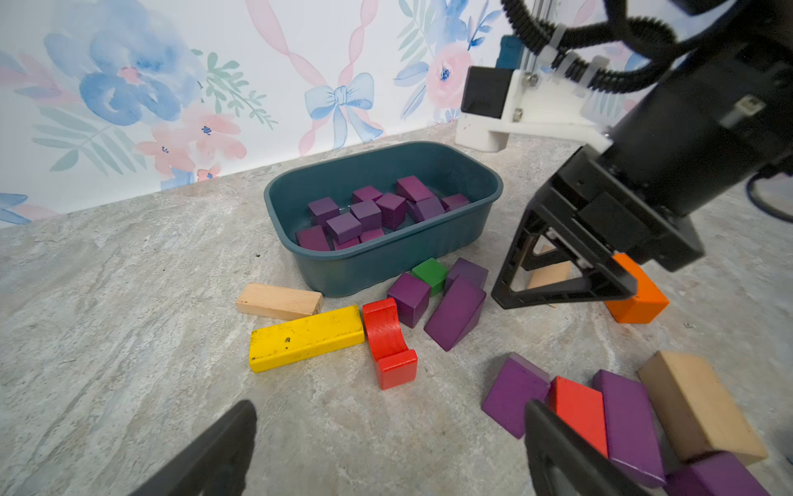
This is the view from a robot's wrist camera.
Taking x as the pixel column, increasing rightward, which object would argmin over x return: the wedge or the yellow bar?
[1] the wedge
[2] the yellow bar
[2] the yellow bar
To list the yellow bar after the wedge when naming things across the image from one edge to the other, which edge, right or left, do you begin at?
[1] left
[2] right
[2] right
